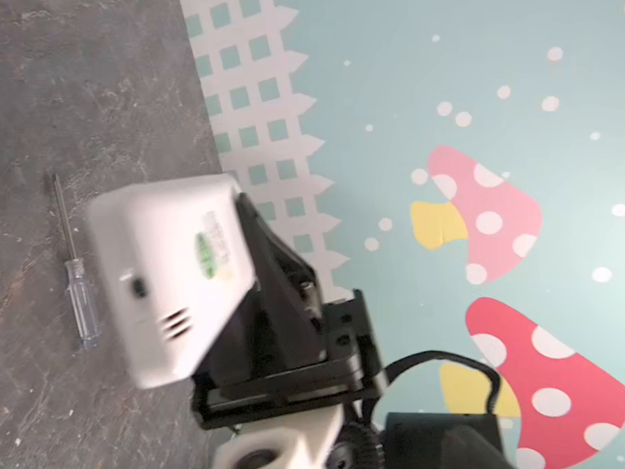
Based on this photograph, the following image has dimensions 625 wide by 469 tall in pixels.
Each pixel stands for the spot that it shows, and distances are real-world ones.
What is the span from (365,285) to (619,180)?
0.34 meters

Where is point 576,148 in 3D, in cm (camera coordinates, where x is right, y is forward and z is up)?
(32.0, 66.1, 10.5)

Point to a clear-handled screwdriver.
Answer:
(77,289)

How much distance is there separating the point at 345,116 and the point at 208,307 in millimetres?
566

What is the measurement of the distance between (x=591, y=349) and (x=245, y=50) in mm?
630

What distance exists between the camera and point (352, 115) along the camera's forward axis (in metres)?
0.69

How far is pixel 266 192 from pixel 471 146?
0.30 m

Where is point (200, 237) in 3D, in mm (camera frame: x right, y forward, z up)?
(-42, 164, -1)

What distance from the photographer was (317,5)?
0.64m

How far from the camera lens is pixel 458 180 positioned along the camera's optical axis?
0.70 m

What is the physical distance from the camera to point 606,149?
0.66 meters

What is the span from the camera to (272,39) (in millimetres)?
667

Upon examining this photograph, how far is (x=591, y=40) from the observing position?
0.62 meters

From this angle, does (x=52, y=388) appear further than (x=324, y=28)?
No

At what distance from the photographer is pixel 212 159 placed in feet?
2.19

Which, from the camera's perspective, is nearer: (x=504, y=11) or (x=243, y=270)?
(x=243, y=270)

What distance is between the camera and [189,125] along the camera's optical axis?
0.60 m
